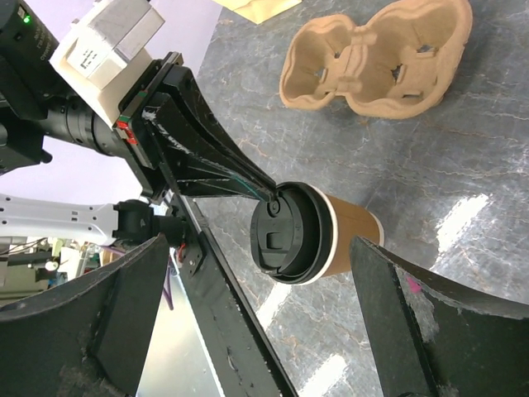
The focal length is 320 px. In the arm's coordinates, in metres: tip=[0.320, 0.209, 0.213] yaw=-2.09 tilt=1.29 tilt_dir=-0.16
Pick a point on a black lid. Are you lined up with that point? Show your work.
Black lid: at (291, 231)
Where the gripper would land, going straight down: (441, 259)
Offset right in the image ≈ -0.067 m
Offset up in the image ≈ 0.023 m
Image right, in the arm's axes = (cos(yaw), sin(yaw)) = (cos(-2.09), sin(-2.09)) = (-0.496, -0.868)
Image up, in the arm's axes = (-sin(yaw), cos(yaw)) = (0.868, -0.496)
Move = offset right × image right + offset up × image up = -0.067 × (-0.496, -0.868) + 0.023 × (0.868, -0.496) = (0.053, 0.047) m
Goal = tip + move = (0.320, 0.209) + (0.053, 0.047) = (0.373, 0.256) m
Distance to move = √(0.053² + 0.047²) = 0.071 m
Lined up (within 0.02 m)? 0.071 ≥ 0.02, so no
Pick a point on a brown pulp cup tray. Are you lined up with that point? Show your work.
Brown pulp cup tray: at (392, 65)
Where the gripper would land, going straight down: (441, 259)
Offset right in the image ≈ -0.014 m
Offset up in the image ≈ 0.192 m
Image right, in the arm's axes = (cos(yaw), sin(yaw)) = (cos(-2.09), sin(-2.09)) = (-0.496, -0.868)
Image up, in the arm's axes = (-sin(yaw), cos(yaw)) = (0.868, -0.496)
Move = offset right × image right + offset up × image up = -0.014 × (-0.496, -0.868) + 0.192 × (0.868, -0.496) = (0.174, -0.083) m
Goal = tip + move = (0.320, 0.209) + (0.174, -0.083) = (0.494, 0.126) m
Distance to move = √(0.174² + (-0.083)²) = 0.193 m
Lined up (within 0.02 m)? 0.193 ≥ 0.02, so no
